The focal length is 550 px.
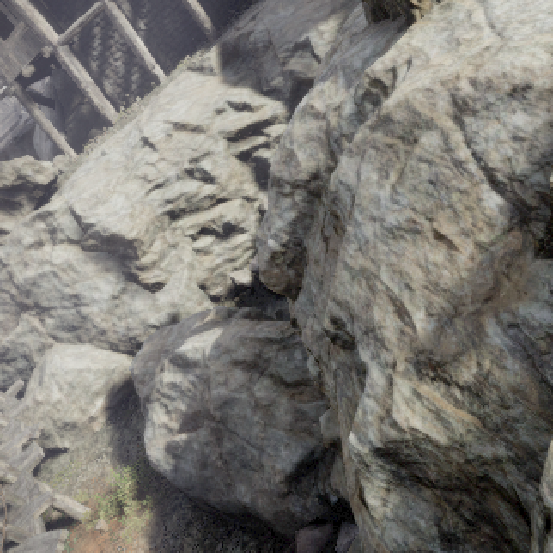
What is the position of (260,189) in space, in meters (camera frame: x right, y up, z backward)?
(-0.52, 2.63, -17.99)

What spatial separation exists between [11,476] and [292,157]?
37.7ft

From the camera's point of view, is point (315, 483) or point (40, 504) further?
point (40, 504)

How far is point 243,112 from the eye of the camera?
17.5 metres

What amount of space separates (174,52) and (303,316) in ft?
64.8

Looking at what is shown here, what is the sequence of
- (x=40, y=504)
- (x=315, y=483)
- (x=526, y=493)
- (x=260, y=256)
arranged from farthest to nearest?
(x=40, y=504)
(x=315, y=483)
(x=260, y=256)
(x=526, y=493)

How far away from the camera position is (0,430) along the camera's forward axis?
16684mm

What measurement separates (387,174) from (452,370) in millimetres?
1544

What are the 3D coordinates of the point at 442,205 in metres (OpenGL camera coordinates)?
(0.95, 0.38, -3.23)

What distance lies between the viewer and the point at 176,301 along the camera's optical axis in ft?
54.8

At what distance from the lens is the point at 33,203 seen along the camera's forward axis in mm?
18693

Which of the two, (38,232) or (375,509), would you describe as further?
(38,232)

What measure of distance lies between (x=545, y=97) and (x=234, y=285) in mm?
14932

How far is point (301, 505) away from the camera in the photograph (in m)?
8.75

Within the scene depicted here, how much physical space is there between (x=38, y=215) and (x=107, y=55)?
8211mm

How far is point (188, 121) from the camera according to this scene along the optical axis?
17573 millimetres

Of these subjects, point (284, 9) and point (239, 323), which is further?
point (284, 9)

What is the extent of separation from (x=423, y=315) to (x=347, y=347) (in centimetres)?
86

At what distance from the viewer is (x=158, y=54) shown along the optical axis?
22358 millimetres

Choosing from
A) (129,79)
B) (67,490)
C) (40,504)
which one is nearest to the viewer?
(40,504)

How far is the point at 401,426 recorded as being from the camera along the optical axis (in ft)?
9.50

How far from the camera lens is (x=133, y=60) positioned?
2258 centimetres

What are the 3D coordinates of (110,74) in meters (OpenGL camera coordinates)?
(-6.51, 7.73, -22.73)
